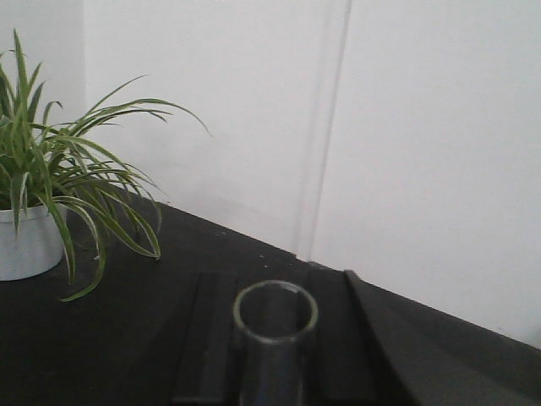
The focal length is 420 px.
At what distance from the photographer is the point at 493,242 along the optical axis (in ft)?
2.176

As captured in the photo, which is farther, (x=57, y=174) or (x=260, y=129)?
(x=260, y=129)

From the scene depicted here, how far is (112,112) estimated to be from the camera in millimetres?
723

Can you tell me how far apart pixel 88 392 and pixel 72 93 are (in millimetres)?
863

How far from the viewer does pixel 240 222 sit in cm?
94.2

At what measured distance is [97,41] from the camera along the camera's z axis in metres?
1.082

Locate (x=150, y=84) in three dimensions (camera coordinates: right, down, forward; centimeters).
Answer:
(-29.0, -25.5, 100.9)

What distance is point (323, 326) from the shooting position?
0.303 ft

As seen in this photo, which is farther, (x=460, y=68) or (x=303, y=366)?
(x=460, y=68)

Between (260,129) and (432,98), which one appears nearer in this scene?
(432,98)

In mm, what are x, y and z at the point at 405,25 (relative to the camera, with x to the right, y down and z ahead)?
(213, -261, 668)

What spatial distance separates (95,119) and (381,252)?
560 millimetres

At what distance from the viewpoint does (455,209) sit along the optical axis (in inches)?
26.93

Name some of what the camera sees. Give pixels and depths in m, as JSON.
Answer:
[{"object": "potted plant", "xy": [37, 190], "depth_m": 0.647}]

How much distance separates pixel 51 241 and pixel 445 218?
65.7 cm

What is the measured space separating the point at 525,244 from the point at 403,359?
671mm

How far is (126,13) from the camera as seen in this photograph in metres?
1.004

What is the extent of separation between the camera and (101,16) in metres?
1.055
